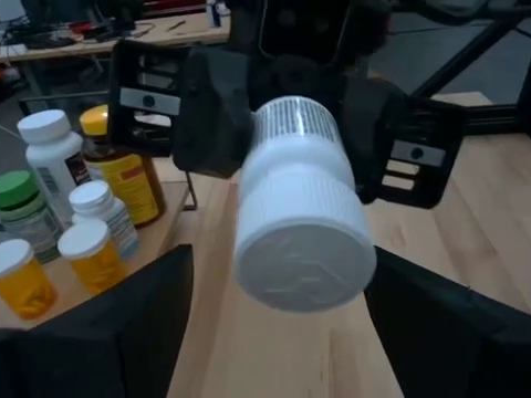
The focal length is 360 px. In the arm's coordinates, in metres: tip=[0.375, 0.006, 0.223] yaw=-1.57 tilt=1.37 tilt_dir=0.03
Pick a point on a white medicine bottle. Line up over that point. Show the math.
White medicine bottle: at (299, 199)
Where the gripper would land: (284, 264)
Gap right in the picture ≈ 0.004 m
Gap up in the picture ≈ -0.014 m (as if seen from straight overhead; perspective puts the point's pixel above the landing spot)
Picture right, in the arm's axes = (cos(yaw), sin(yaw)) = (cos(-1.57), sin(-1.57)) = (0.001, -1.000)
Picture up, in the arm's axes = (-sin(yaw), cos(yaw)) = (1.000, 0.001)
Move = gap right × picture right + gap up × picture up = 0.004 × (0.001, -1.000) + (-0.014) × (1.000, 0.001) = (-0.014, -0.004) m
New position = tip + move = (0.375, 0.006) + (-0.014, -0.004) = (0.361, 0.002) m
Distance to move = √((-0.014)² + (-0.004)²) = 0.015 m
Lined up already (within 0.02 m)? 0.015 < 0.02, so yes
